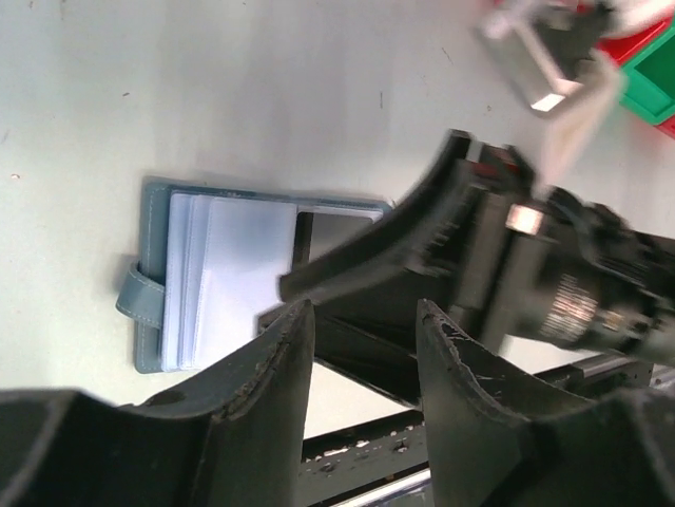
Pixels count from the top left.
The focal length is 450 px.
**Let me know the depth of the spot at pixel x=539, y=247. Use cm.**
15.6 cm

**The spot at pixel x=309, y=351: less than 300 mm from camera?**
Yes

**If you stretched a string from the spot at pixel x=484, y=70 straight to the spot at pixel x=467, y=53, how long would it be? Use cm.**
2.2 cm

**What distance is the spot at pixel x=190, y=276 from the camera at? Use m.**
0.244 m

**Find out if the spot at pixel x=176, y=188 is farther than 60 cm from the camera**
No

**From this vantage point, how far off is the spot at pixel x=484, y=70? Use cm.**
34.1 cm

